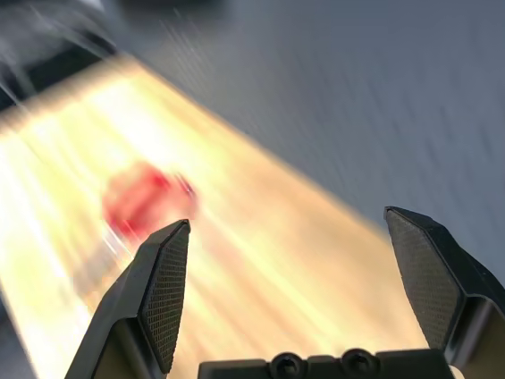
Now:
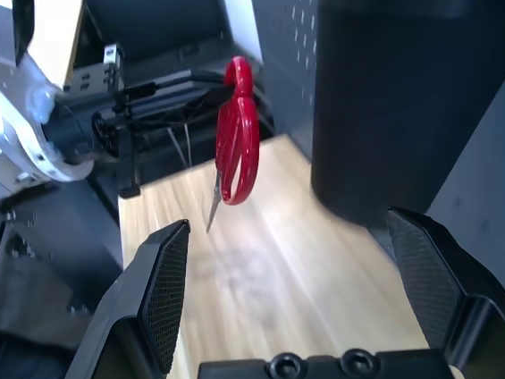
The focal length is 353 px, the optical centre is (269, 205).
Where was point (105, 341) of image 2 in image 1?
on the gripper
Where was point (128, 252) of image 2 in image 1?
out of view
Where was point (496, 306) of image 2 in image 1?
on the gripper
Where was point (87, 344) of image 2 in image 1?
on the gripper
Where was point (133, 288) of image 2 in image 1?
on the gripper
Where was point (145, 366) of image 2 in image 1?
on the gripper
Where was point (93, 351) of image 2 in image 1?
on the gripper
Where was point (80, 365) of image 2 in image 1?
on the gripper
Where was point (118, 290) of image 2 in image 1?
on the gripper
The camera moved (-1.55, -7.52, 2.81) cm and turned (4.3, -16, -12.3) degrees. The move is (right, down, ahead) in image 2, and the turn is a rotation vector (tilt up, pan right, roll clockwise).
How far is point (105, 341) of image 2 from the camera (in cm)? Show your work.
In image 1: it moves with the camera, so can't triangulate
Depth by eye ≈ 7.4 cm
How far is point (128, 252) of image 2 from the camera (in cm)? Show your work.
In image 1: out of view, so can't triangulate
Depth by eye ≈ 43.9 cm
